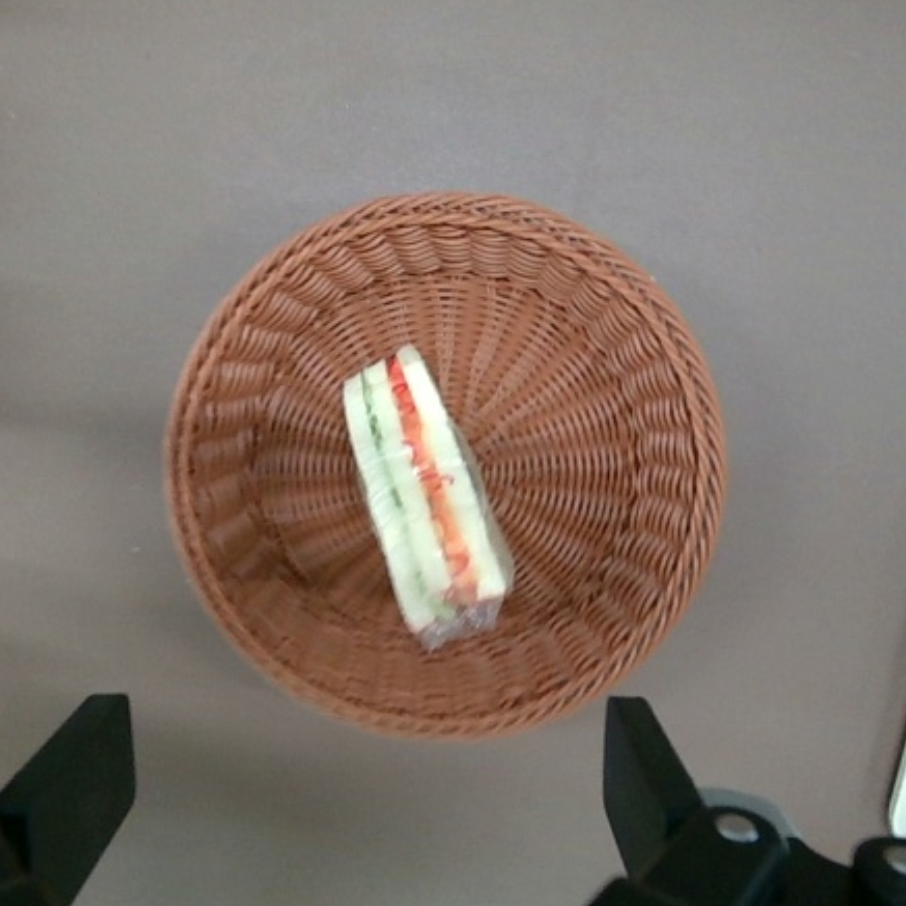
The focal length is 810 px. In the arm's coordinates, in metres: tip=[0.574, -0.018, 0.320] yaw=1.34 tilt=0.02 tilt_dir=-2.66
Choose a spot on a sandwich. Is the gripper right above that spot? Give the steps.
Sandwich: pixel (423, 494)
Going straight down, the gripper lands at: (412, 493)
Error right in the picture ≈ 0.005 m
Error up in the picture ≈ -0.001 m
Picture right, in the arm's axes = (cos(yaw), sin(yaw)) = (cos(1.34), sin(1.34)) = (0.229, 0.973)
Picture up, in the arm's axes = (-sin(yaw), cos(yaw)) = (-0.973, 0.229)
Move = error right × picture right + error up × picture up = 0.005 × (0.229, 0.973) + (-0.001) × (-0.973, 0.229) = (0.002, 0.005) m
Target = tip + move = (0.574, -0.018) + (0.002, 0.005) = (0.576, -0.013) m
Distance to move = √(0.002² + 0.005²) = 0.005 m
Lined up (within 0.02 m)? 0.005 < 0.02, so yes
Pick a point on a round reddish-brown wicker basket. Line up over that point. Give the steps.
Round reddish-brown wicker basket: pixel (243, 359)
Going straight down, the gripper lands at: (412, 493)
Error right in the picture ≈ -0.090 m
Error up in the picture ≈ 0.061 m
Picture right, in the arm's axes = (cos(yaw), sin(yaw)) = (cos(1.34), sin(1.34)) = (0.229, 0.973)
Picture up, in the arm's axes = (-sin(yaw), cos(yaw)) = (-0.973, 0.229)
Move = error right × picture right + error up × picture up = -0.090 × (0.229, 0.973) + 0.061 × (-0.973, 0.229) = (-0.080, -0.074) m
Target = tip + move = (0.574, -0.018) + (-0.080, -0.074) = (0.494, -0.092) m
Distance to move = √((-0.080)² + (-0.074)²) = 0.109 m
Lined up already (within 0.02 m)? 0.109 ≥ 0.02, so no
